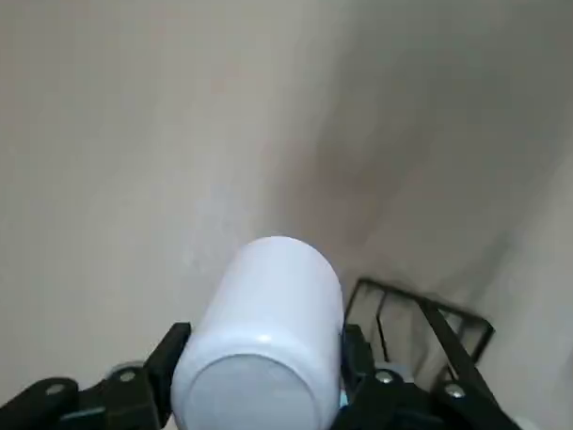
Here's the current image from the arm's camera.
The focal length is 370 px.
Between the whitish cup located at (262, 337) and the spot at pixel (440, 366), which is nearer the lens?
the whitish cup located at (262, 337)
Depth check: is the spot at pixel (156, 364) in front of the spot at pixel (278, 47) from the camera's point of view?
yep
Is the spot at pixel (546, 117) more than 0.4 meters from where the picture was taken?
nope
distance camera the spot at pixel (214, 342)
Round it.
0.12 meters
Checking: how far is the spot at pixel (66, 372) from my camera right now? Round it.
0.40 meters
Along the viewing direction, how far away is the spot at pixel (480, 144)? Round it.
0.32 meters
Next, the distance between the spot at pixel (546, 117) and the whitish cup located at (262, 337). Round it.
0.33 meters
